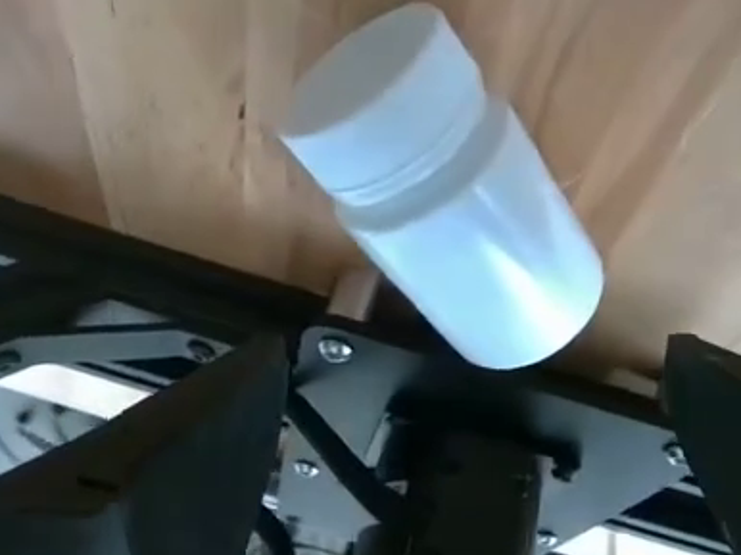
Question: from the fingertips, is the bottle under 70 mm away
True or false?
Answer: true

